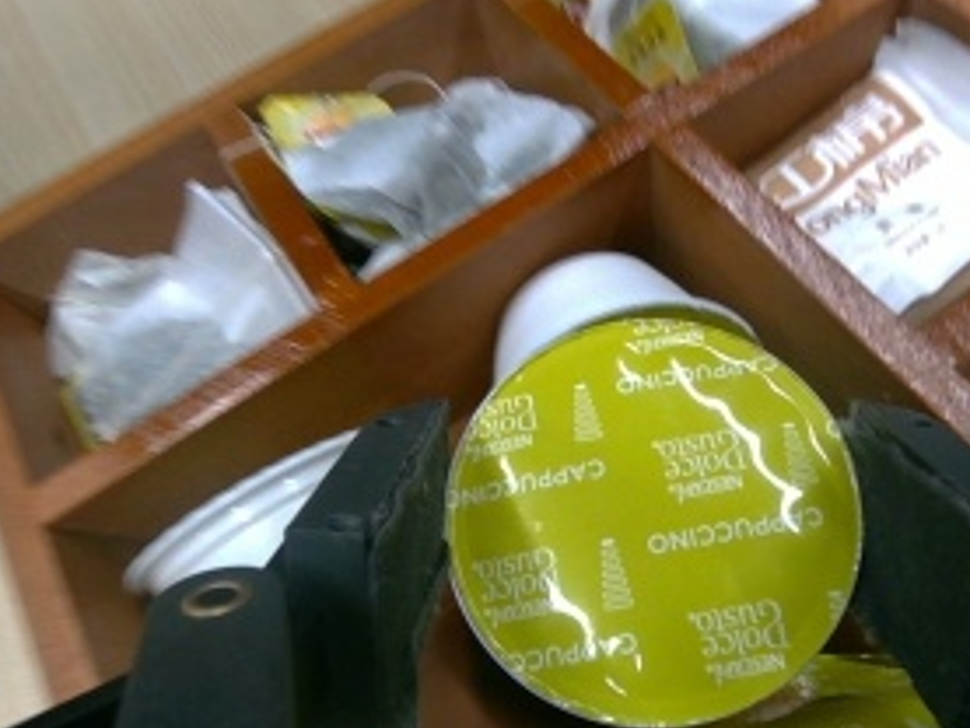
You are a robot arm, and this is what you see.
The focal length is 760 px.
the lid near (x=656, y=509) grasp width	46 millimetres
